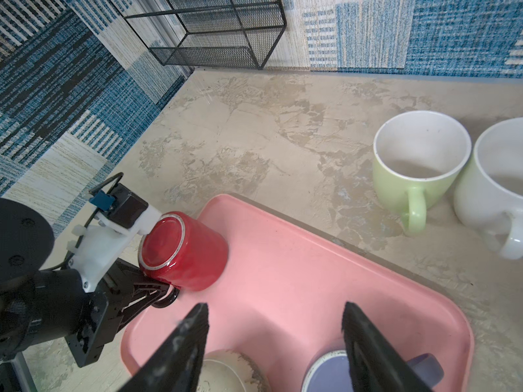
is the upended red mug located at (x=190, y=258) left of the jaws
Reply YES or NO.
YES.
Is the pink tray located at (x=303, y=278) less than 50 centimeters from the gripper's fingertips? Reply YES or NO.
YES.
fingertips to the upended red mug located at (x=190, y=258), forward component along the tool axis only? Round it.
Approximately 15 centimeters.
